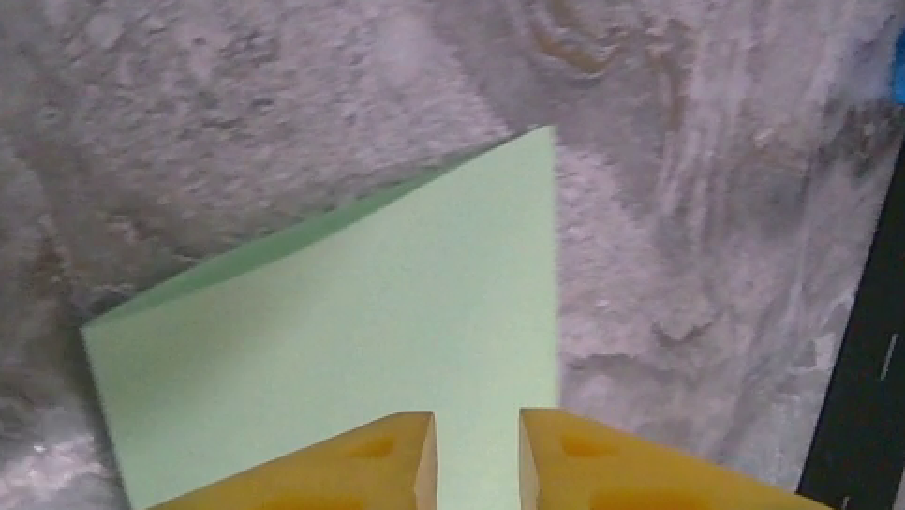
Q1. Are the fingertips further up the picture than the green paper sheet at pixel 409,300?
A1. no

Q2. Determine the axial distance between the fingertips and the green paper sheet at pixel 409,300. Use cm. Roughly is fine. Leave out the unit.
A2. 4

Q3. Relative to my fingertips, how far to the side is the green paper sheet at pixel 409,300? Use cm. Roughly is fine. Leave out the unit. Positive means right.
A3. -1

